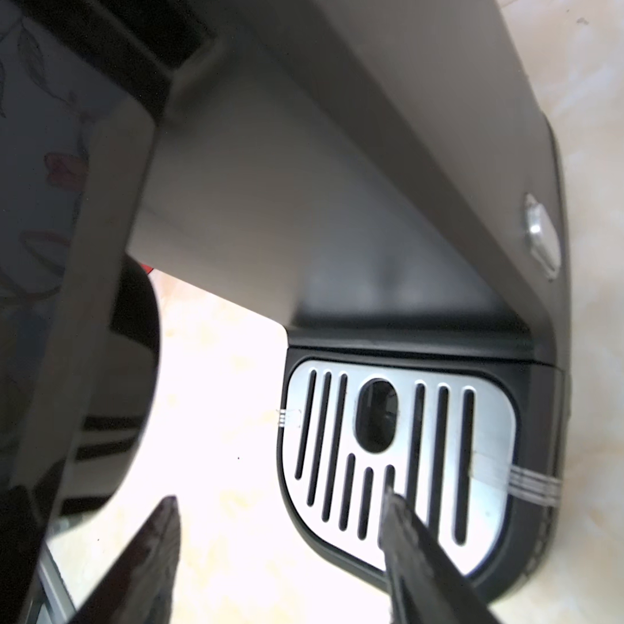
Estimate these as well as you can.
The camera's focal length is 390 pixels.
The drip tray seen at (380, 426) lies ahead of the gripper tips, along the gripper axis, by 2.6 inches.
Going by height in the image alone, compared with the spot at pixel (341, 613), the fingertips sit higher.
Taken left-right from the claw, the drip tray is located 1.7 inches right.
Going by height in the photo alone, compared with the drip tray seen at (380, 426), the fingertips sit lower.
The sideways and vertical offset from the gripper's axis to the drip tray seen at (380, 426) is 1.7 inches right and 1.3 inches down.
